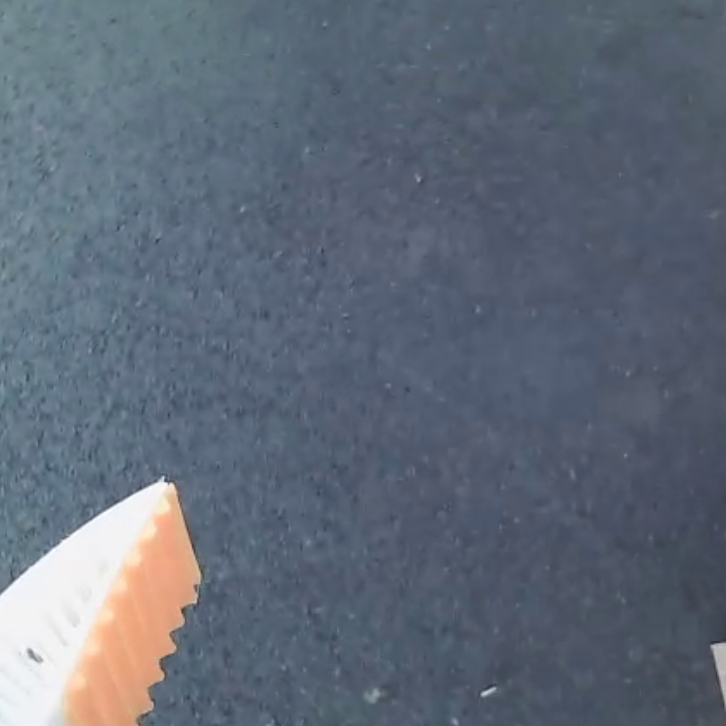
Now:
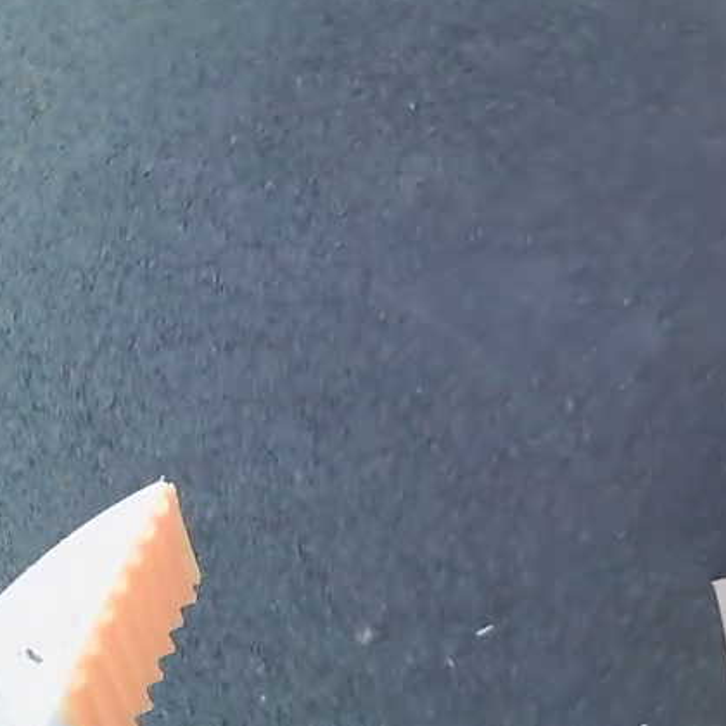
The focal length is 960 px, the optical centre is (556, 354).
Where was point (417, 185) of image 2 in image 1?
[423, 258]
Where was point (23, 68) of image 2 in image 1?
[32, 127]
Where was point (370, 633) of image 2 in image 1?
[378, 692]
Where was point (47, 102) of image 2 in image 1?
[57, 164]
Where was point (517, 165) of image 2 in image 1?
[521, 238]
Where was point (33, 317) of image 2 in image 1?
[46, 378]
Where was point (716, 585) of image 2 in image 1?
[714, 648]
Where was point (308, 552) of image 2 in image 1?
[317, 614]
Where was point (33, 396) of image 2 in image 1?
[46, 456]
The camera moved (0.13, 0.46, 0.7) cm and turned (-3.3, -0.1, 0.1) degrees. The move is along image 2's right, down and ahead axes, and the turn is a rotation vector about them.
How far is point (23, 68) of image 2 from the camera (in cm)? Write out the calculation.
In image 1: (32, 127)
Lens distortion: too large to triangulate
Depth ≈ 28.6 cm
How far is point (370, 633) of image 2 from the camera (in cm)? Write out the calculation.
In image 1: (378, 692)
Lens distortion: too large to triangulate
Depth ≈ 24.6 cm
